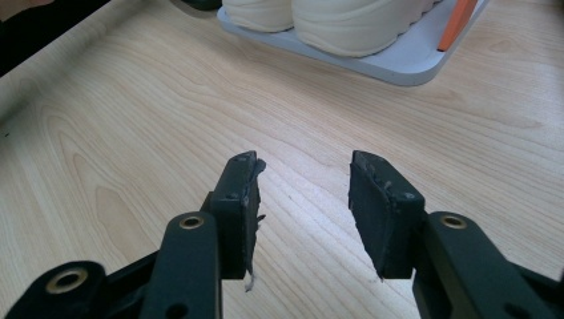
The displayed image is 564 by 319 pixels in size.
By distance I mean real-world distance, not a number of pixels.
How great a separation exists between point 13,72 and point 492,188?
56.9 centimetres

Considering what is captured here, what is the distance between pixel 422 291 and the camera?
7.0cm

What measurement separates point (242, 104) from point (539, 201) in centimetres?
20.8

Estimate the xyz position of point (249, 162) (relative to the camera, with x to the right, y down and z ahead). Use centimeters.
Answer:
(-1.1, 0.1, 9.8)

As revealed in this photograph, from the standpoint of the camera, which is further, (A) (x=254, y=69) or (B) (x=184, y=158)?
(A) (x=254, y=69)

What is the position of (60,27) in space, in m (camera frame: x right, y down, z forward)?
(-0.344, -0.208, 0.448)

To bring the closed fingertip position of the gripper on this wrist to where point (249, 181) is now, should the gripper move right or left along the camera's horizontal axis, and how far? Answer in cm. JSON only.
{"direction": "left", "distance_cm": 1.8}

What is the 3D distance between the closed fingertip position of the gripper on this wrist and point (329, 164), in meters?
0.09

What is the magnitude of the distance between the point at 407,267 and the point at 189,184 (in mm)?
175

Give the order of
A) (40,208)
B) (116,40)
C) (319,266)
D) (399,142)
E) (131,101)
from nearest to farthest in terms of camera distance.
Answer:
(319,266) → (399,142) → (40,208) → (131,101) → (116,40)

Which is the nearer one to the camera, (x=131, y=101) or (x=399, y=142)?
(x=399, y=142)

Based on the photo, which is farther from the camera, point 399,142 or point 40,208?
point 40,208

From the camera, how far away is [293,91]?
0.796 ft

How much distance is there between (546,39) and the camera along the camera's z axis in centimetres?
20.5

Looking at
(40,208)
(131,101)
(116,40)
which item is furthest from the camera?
(116,40)

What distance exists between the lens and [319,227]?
0.17m

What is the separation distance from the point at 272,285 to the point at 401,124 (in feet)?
0.44

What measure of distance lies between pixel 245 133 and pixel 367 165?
150mm

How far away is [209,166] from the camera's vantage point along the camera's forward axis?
223 mm

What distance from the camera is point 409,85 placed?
21.3cm

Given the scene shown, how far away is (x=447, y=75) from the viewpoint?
0.21m

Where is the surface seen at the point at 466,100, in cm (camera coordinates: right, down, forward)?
(12.6, -4.1, 19.5)

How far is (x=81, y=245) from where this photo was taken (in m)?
0.21

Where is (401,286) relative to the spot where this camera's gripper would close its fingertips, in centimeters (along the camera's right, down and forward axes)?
(5.3, 5.7, 3.5)

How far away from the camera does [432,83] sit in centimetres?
21.0

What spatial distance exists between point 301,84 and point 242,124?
6.0cm

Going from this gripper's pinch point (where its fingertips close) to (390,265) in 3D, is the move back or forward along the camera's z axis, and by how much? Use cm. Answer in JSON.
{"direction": "back", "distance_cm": 3.3}
